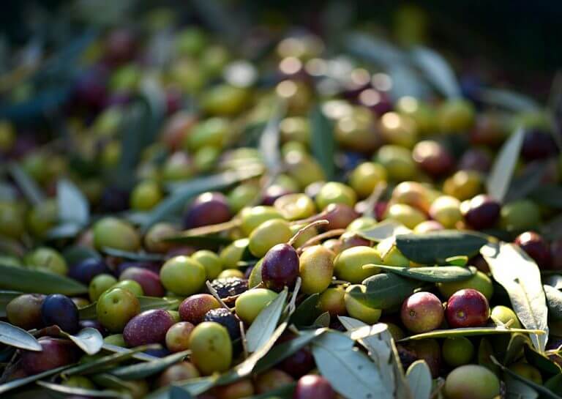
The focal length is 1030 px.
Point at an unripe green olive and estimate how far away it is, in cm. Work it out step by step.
Location: (468, 283)
Edges: (437, 287), (492, 284)
Apparent size = √((492 − 437)² + (287 − 284)²) = 55 px
True size ≈ 2.2 cm
Depth = focal length × true size ÷ apparent size = 1030 × 2.2 ÷ 55 = 41.2 cm
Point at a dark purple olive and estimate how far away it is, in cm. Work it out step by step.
Location: (49, 356)
Edges: (20, 364), (77, 348)
Apparent size = √((77 − 20)² + (364 − 348)²) = 59 px
True size ≈ 2.2 cm
Depth = focal length × true size ÷ apparent size = 1030 × 2.2 ÷ 59 = 38.4 cm
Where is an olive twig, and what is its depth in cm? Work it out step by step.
Location: (321, 237)
Edges: (296, 250), (344, 228)
Apparent size = √((344 − 296)² + (250 − 228)²) = 53 px
True size ≈ 2.1 cm
Depth = focal length × true size ÷ apparent size = 1030 × 2.1 ÷ 53 = 40.8 cm
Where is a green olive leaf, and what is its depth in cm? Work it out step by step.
Location: (468, 332)
Edges: (398, 341), (543, 331)
Apparent size = √((543 − 398)² + (341 − 331)²) = 145 px
True size ≈ 5.4 cm
Depth = focal length × true size ÷ apparent size = 1030 × 5.4 ÷ 145 = 38.4 cm
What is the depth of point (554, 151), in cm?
54.1
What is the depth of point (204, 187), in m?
0.523
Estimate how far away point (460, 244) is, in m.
0.427
